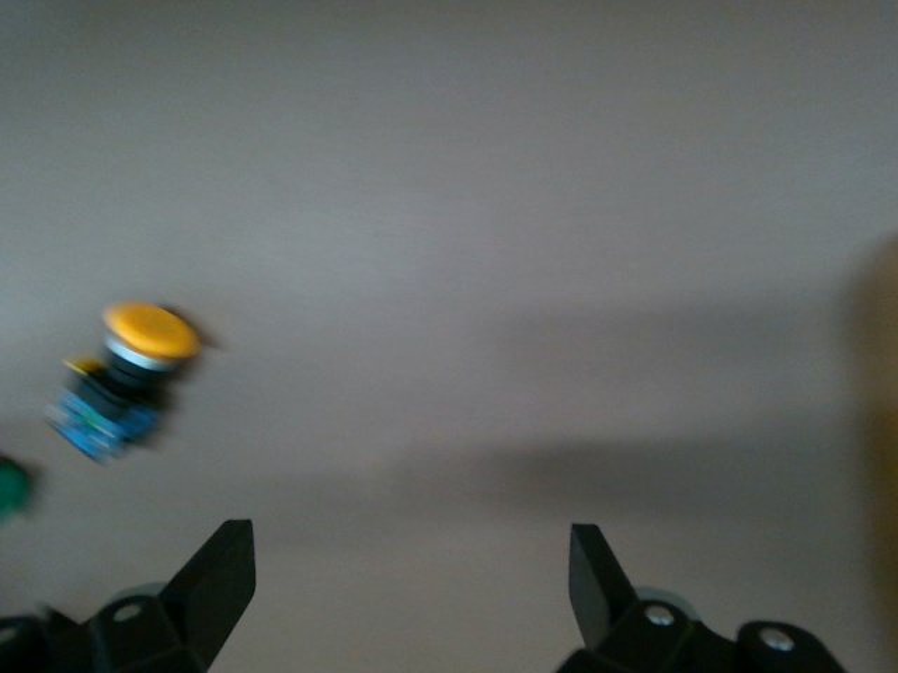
What's the left-right and up-down distance between where the gripper is pointing and the yellow button @ 150,330?
(A) left 13.5 cm / up 5.2 cm
(B) right 13.5 cm / down 5.2 cm
(C) right 13.5 cm / up 5.2 cm
(D) left 13.5 cm / down 5.2 cm
A
How far away from the viewer does the yellow button @ 150,330 sit?
(A) 14.8 cm
(B) 26.3 cm
(C) 83.6 cm
(D) 46.9 cm
B
